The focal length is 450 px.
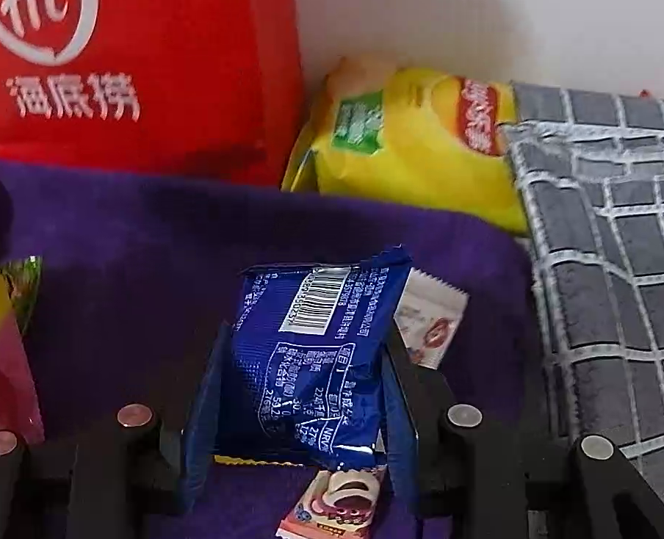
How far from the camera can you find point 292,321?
10.9 cm

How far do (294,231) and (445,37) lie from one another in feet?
0.576

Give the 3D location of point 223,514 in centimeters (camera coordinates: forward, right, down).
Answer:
(17.3, -4.5, 10.8)

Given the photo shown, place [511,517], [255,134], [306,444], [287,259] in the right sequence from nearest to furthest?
[511,517] < [306,444] < [255,134] < [287,259]

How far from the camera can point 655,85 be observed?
27.7 cm

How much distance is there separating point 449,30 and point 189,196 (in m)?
0.206

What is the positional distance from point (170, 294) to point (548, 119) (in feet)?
0.771

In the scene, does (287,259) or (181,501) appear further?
(287,259)

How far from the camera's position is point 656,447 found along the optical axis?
0.153 meters

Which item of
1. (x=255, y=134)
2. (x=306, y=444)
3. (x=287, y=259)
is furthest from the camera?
(x=287, y=259)

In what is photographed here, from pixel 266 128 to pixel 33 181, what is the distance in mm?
167

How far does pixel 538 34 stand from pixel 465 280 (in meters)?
0.195

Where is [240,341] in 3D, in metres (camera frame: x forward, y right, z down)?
(0.106, -0.022, 0.018)

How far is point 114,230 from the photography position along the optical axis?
9.86 inches

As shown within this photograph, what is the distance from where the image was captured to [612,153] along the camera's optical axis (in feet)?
0.735

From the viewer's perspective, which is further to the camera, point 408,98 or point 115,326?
point 408,98

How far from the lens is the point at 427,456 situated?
0.072 m

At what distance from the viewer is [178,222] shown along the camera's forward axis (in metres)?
0.246

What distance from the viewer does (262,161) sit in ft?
0.749

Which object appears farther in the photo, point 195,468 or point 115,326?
point 115,326

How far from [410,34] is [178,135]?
0.175 metres

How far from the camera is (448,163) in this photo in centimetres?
23.8

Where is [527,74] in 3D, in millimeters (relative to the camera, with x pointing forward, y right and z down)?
(291, 148, -139)
